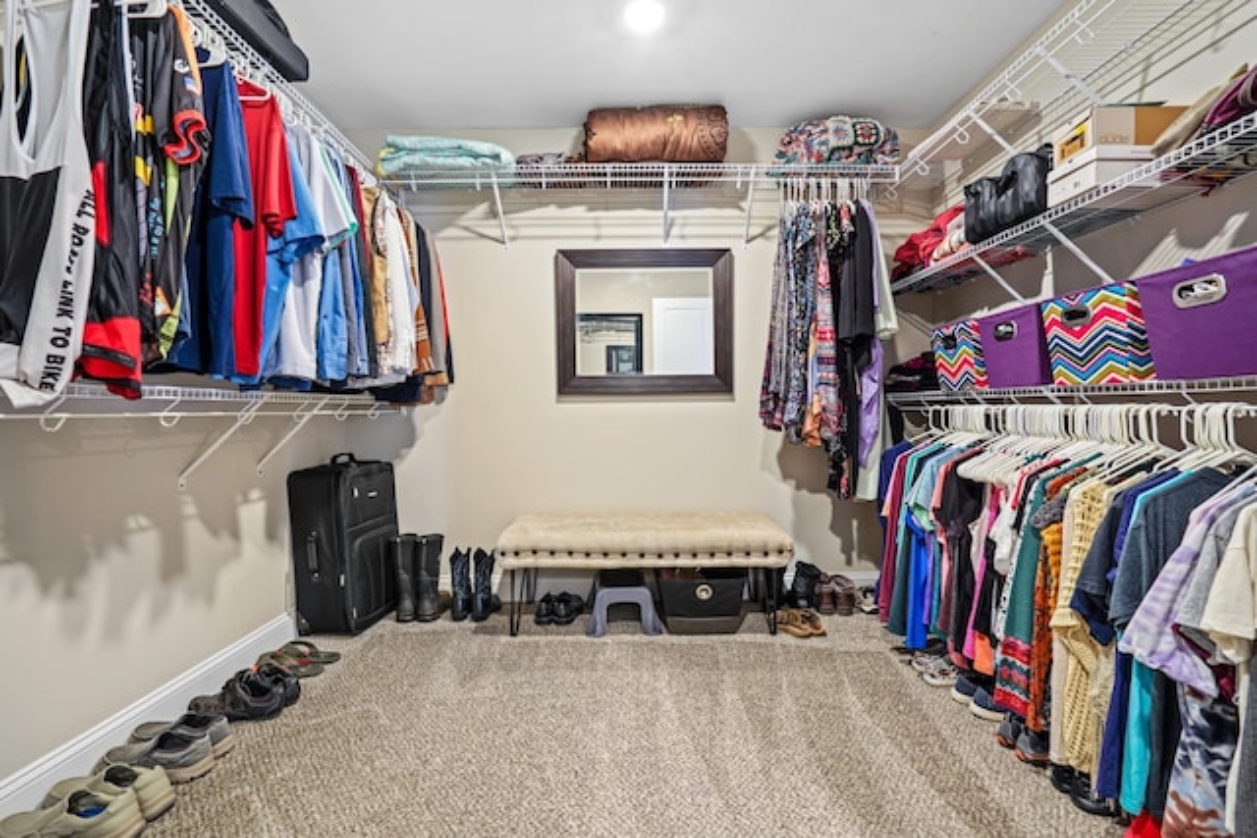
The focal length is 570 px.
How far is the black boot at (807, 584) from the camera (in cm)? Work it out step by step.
Endpoints: (804, 561), (804, 607)
True size ≈ 21.9 cm
Size in the image = 607 − 561 = 46 px
Depth = focal length × true size ÷ size in the image = 570 × 21.9 ÷ 46 = 271.4 cm
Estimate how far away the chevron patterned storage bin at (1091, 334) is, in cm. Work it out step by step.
Endpoints: (1046, 346), (1145, 328)
True size ≈ 26.3 cm
Size in the image = √((1145 − 1046)² + (346 − 328)²) = 101 px
Depth = focal length × true size ÷ size in the image = 570 × 26.3 ÷ 101 = 148.4 cm
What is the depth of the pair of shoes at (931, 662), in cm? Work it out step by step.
Endpoints: (908, 662), (950, 665)
True size ≈ 15.6 cm
Size in the image = √((950 − 908)² + (665 − 662)²) = 42 px
Depth = focal length × true size ÷ size in the image = 570 × 15.6 ÷ 42 = 211.7 cm
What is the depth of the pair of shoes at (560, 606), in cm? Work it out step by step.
Endpoints: (535, 608), (585, 608)
True size ≈ 22.8 cm
Size in the image = 585 − 535 = 50 px
Depth = focal length × true size ÷ size in the image = 570 × 22.8 ÷ 50 = 259.9 cm
